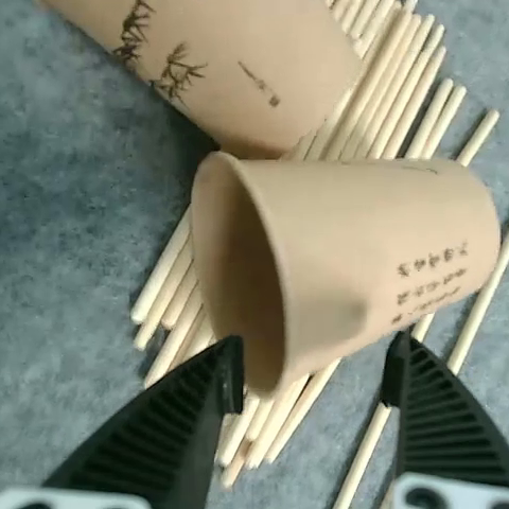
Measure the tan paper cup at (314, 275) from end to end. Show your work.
Actual size ≈ 10.5 cm
Edge pixels: (197, 271), (484, 281)
Apparent size = sqrt((484 - 197)^2 + (281 - 271)^2) = 287 px
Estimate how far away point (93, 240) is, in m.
0.183
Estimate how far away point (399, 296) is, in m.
0.144
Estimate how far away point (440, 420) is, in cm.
9.4
